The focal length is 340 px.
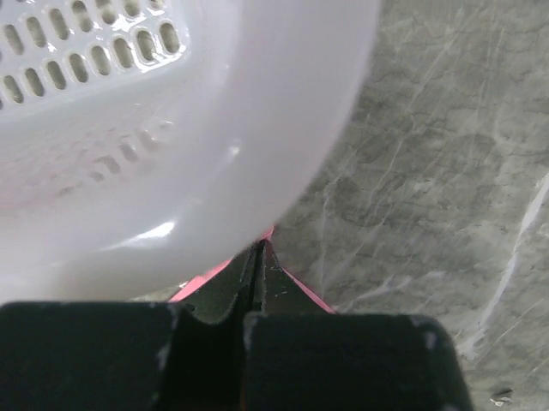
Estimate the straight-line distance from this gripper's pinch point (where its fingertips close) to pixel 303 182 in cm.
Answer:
3.4

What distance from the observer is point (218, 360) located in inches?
2.08

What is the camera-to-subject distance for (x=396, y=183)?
146 millimetres

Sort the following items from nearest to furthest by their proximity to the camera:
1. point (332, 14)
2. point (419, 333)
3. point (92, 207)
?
point (419, 333), point (332, 14), point (92, 207)

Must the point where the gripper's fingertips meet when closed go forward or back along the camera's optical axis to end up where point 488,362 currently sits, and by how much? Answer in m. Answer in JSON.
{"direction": "forward", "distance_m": 0.023}

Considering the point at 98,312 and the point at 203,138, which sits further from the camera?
the point at 203,138

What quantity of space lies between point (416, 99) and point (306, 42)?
0.163 ft

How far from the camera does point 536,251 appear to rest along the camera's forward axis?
153 millimetres

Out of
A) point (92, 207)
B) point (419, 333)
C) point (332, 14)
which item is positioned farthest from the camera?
point (92, 207)

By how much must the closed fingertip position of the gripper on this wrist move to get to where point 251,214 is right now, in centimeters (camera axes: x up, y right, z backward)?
(1.5, -0.4, 0.1)

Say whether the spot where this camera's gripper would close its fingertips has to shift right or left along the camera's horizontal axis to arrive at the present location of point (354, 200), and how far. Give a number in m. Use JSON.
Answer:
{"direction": "right", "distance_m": 0.042}

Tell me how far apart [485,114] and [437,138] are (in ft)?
0.07

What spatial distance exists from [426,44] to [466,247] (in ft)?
0.30

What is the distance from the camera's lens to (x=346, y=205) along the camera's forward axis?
149 mm

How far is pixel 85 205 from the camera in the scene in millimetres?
146

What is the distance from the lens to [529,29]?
126mm

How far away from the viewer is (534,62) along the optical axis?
129 millimetres

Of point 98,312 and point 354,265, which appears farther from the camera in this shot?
point 354,265

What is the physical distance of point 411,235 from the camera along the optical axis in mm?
152

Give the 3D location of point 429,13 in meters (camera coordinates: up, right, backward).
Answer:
(0.074, 0.059, -0.126)

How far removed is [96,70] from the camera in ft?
0.44

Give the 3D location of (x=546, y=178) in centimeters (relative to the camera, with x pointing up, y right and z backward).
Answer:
(1.3, 11.8, -14.3)

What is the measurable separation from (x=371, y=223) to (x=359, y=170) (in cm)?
2.5

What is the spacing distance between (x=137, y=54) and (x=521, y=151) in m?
0.16

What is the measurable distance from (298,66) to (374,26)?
32 millimetres

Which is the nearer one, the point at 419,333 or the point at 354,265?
the point at 419,333

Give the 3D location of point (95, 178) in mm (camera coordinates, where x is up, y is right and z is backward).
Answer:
(13, -78, -146)
